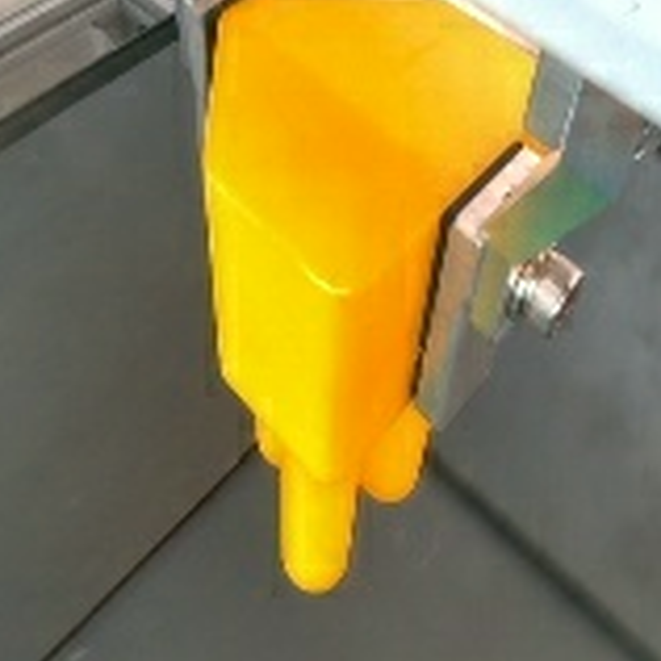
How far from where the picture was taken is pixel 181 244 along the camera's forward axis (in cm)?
44.3

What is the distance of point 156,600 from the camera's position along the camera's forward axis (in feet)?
1.35

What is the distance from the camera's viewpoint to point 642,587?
40.1 cm

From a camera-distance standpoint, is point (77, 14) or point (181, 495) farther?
point (77, 14)

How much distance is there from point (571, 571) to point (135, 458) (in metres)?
0.29

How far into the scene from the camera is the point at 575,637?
41.1 cm

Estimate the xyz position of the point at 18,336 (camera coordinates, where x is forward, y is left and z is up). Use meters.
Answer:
(0.381, 0.186, -0.003)

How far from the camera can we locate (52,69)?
824mm

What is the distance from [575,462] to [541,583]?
6.4cm

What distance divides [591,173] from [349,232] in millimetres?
38

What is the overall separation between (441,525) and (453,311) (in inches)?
13.90

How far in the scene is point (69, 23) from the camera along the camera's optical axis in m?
0.87

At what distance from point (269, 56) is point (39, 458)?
312mm

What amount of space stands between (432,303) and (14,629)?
0.35 metres

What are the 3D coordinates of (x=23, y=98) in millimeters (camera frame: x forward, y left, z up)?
(784, 370, 210)

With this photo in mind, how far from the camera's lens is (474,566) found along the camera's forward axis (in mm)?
434

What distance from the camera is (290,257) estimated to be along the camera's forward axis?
0.348 ft

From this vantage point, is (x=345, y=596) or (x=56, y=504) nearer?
(x=56, y=504)

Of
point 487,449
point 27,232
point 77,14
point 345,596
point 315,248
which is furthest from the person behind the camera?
point 77,14

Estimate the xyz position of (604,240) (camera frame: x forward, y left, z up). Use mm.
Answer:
(434, -175, 42)

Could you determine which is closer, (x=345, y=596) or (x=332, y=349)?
(x=332, y=349)

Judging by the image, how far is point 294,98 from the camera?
0.13 m

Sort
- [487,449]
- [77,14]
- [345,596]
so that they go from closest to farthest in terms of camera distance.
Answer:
1. [345,596]
2. [487,449]
3. [77,14]
